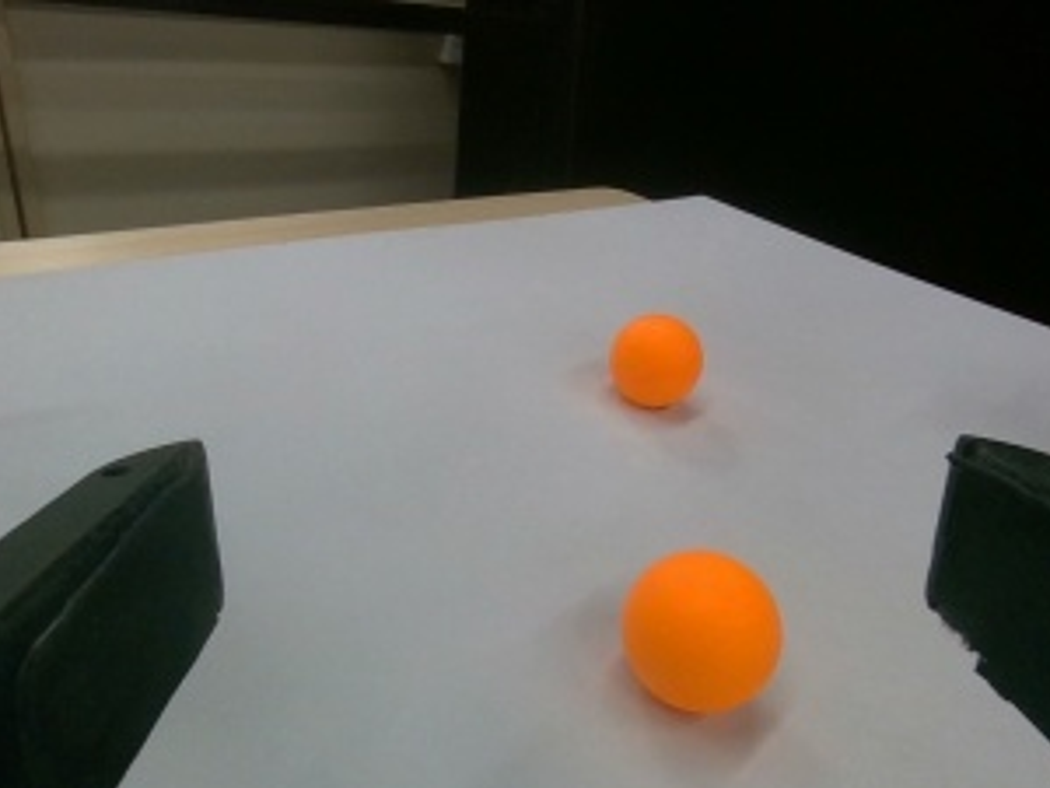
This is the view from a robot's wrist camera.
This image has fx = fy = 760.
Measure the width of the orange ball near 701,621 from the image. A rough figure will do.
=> 4 centimeters
